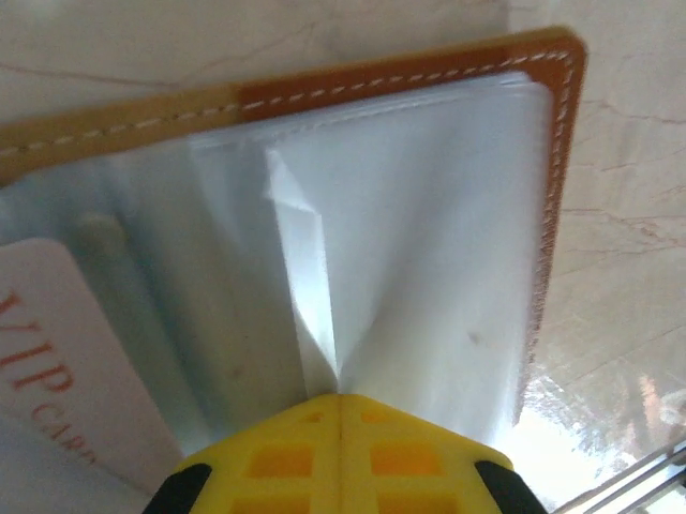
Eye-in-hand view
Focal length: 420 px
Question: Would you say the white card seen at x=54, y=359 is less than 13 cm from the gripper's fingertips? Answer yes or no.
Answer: Yes.

